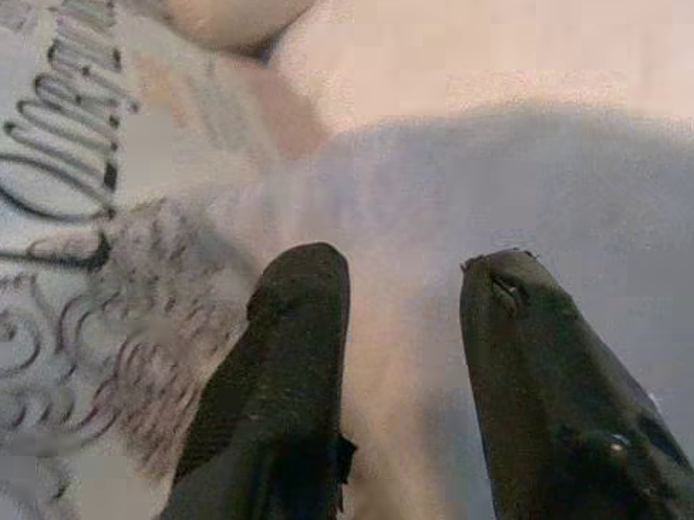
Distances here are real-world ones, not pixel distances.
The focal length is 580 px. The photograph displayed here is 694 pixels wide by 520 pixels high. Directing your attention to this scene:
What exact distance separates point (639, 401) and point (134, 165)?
0.936 ft

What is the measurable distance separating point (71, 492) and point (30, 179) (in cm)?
15.1

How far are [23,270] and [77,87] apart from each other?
0.601 ft

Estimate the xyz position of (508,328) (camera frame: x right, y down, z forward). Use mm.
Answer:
(21, 9, 76)

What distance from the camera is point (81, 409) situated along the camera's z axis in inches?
6.57

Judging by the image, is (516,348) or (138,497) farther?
(138,497)

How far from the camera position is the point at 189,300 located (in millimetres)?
241

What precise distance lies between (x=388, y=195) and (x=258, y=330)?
0.581ft

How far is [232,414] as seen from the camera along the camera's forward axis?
64 millimetres

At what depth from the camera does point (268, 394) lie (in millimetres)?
65

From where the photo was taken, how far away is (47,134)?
0.940ft

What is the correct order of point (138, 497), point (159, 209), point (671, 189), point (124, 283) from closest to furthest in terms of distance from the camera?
point (138, 497)
point (671, 189)
point (124, 283)
point (159, 209)

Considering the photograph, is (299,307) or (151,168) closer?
(299,307)

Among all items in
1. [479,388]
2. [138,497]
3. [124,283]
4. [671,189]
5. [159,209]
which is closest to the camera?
[479,388]

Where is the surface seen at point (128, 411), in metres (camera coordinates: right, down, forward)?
(-0.065, 0.045, 0.177)

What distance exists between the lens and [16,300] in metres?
0.185

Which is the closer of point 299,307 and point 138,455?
point 299,307

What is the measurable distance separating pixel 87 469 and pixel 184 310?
0.086m

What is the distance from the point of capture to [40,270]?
20.3 centimetres

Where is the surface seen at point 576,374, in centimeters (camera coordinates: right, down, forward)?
(2.6, 1.3, 6.7)

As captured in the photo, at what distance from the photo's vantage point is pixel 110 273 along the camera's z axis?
22.4 centimetres

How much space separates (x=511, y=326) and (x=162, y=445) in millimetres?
134

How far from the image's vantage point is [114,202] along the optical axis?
269mm
